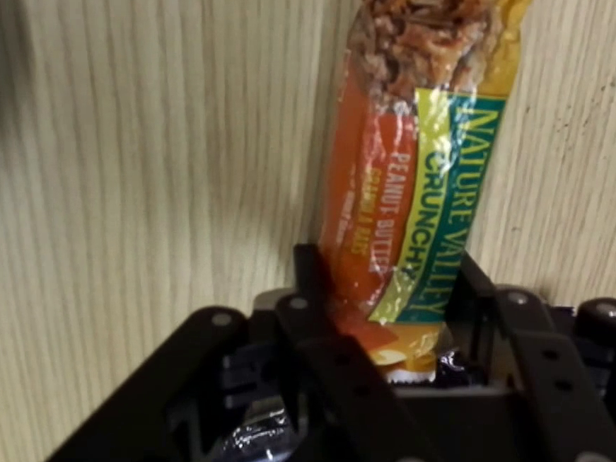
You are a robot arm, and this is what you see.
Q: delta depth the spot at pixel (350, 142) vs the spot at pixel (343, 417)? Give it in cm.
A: 5.1
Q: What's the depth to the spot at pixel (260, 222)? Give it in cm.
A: 17.1
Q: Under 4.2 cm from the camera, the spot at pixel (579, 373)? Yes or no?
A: no
